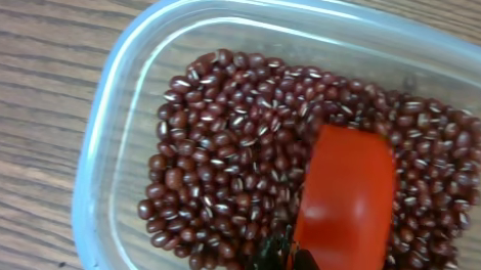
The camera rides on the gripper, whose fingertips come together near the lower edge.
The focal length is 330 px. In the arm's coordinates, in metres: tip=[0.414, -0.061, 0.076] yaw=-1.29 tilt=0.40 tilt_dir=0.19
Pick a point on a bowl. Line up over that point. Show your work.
Bowl: at (356, 41)
Going straight down, the gripper lands at: (286, 220)
Offset right in the picture ≈ 0.036 m
Offset up in the picture ≈ 0.085 m
Picture right, in the arm's axes = (cos(yaw), sin(yaw)) = (cos(-1.29), sin(-1.29)) = (0.277, -0.961)
Picture up, in the arm's axes = (-sin(yaw), cos(yaw)) = (0.961, 0.277)
Move = offset right × picture right + offset up × picture up = 0.036 × (0.277, -0.961) + 0.085 × (0.961, 0.277) = (0.092, -0.011) m
Goal = tip + move = (0.414, -0.061) + (0.092, -0.011) = (0.506, -0.072) m
Length of the move = √(0.092² + (-0.011)²) = 0.093 m
Lined up before the move (within 0.02 m)? 0.093 ≥ 0.02, so no
